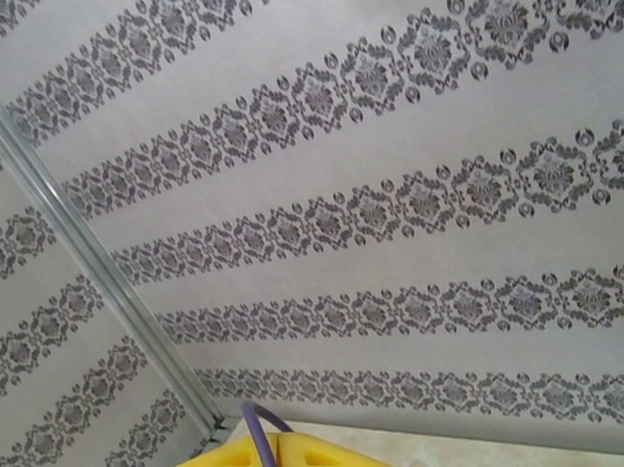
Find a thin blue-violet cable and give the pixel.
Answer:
[268, 450]

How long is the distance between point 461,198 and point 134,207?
0.469m

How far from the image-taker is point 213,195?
670 millimetres

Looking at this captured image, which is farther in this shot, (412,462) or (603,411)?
(412,462)

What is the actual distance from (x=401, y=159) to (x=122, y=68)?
352mm

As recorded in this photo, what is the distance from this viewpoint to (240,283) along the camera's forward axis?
743mm

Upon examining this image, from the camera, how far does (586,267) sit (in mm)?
497

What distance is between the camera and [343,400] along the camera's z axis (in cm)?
78.2

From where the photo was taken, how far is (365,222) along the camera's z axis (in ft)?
1.918

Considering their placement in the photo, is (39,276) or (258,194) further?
(39,276)

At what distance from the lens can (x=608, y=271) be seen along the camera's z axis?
0.490m

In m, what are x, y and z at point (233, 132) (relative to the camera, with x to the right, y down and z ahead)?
(-0.091, -0.115, 0.598)

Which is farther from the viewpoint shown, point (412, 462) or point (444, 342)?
point (412, 462)

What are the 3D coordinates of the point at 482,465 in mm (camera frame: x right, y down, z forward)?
(209, 285, 640)

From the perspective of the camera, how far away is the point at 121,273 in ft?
2.870

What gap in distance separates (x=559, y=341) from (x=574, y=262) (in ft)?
0.336

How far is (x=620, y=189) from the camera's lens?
0.448 m

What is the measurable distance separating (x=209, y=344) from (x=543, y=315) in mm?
535
